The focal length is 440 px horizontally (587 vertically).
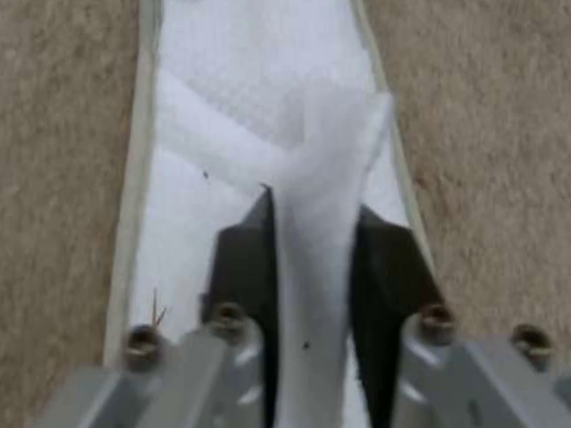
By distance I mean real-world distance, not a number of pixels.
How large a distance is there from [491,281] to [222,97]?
122mm

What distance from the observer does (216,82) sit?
16.7 cm

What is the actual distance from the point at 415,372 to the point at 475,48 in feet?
0.53

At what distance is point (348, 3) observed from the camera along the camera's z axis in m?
0.19

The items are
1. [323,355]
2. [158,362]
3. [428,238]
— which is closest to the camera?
[158,362]

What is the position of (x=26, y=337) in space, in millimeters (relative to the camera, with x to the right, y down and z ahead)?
(-83, 30, 133)

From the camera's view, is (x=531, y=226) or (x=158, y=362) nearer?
(x=158, y=362)

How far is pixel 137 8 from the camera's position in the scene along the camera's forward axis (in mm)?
170

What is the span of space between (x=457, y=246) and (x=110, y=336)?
0.14 meters

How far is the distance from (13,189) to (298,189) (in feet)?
0.32

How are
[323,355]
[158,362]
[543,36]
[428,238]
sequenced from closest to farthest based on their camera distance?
[158,362]
[323,355]
[428,238]
[543,36]

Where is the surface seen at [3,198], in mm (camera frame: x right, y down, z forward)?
(-95, -4, 141)

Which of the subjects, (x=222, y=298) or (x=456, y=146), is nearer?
(x=222, y=298)

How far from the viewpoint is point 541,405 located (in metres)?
0.06

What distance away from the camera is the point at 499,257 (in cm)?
18.3

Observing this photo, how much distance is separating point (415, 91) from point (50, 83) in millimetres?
147

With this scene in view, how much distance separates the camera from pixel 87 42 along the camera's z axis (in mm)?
162

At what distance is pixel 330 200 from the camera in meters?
0.13

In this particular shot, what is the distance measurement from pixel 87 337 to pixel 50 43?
0.273ft

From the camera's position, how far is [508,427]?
6.4cm

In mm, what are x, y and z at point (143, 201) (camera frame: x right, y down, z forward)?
(-51, -3, 151)

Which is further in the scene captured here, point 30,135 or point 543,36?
point 543,36

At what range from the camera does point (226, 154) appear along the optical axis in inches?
6.42
